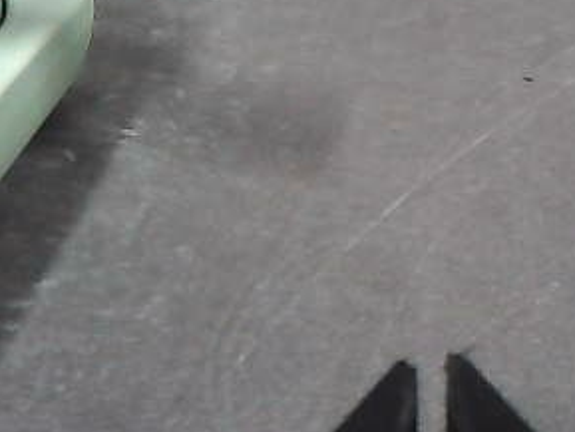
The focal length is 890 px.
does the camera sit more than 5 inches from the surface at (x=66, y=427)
yes
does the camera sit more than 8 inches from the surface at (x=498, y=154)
yes
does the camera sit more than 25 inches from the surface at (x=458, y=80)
no
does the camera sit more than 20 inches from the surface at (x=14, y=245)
no
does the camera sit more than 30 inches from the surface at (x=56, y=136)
no
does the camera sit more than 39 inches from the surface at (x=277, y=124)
no
